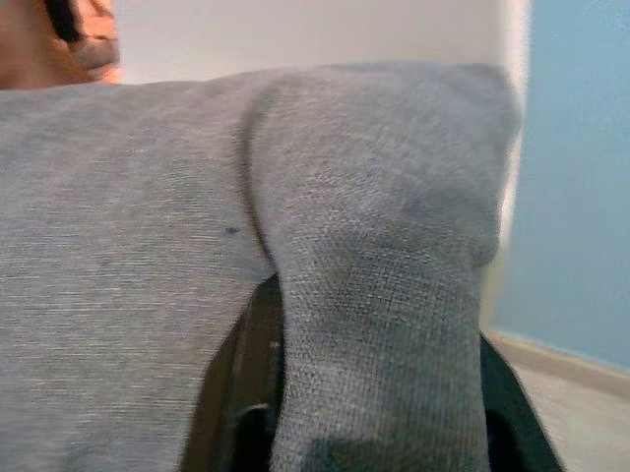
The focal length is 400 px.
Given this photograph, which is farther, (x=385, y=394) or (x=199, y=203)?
(x=199, y=203)

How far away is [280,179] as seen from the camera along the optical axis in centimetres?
9.0

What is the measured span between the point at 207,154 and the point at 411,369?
7.7cm

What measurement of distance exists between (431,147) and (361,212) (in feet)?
0.08

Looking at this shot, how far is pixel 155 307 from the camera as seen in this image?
3.81 inches

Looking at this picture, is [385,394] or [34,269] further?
[34,269]

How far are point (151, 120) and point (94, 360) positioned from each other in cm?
7.5

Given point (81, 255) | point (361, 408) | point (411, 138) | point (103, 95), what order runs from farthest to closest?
point (103, 95) → point (81, 255) → point (411, 138) → point (361, 408)

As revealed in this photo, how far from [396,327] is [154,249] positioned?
0.220 feet

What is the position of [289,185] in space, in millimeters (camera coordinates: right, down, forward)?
(-5, -10, 86)

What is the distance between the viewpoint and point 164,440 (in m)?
0.09

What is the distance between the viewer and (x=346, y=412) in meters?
0.06

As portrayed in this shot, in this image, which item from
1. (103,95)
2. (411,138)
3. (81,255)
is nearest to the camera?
(411,138)

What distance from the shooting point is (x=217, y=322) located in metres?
0.09

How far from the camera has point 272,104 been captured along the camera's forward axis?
0.11 meters

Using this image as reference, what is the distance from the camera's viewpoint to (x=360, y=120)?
86 mm

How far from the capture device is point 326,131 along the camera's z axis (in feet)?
0.28

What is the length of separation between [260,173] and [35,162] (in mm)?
85

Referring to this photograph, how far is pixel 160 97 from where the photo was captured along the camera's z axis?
139 millimetres

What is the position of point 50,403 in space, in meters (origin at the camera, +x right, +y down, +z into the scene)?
(-0.062, 0.040, 0.094)

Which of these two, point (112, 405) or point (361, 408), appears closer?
point (361, 408)

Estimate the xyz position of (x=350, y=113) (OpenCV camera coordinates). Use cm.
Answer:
(0.8, -2.6, 8.8)

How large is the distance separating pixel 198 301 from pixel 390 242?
0.05 m
